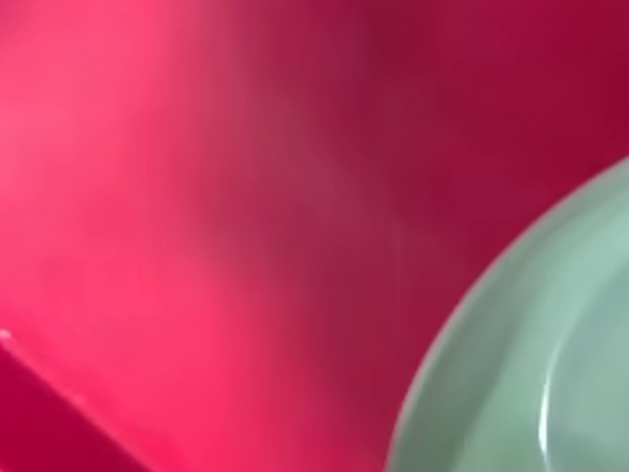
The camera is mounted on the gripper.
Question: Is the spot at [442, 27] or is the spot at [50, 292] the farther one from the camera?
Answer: the spot at [50, 292]

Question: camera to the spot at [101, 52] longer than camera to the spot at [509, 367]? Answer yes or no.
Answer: yes

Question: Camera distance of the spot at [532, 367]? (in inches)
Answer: about 4.9 in

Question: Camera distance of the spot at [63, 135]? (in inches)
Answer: about 6.5 in

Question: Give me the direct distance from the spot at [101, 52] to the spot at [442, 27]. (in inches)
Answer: about 2.5 in

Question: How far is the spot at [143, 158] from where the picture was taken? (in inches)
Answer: about 6.3 in

